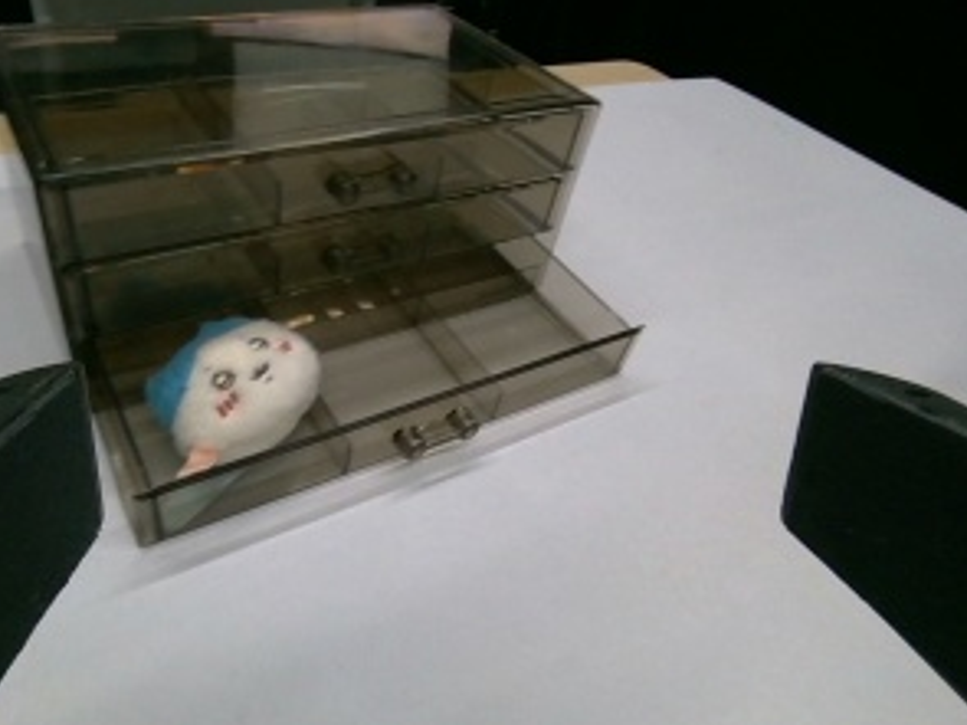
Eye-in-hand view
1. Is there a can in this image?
No
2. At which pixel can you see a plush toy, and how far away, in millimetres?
(234, 388), 250mm
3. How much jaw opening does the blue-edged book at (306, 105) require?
Blue-edged book not found
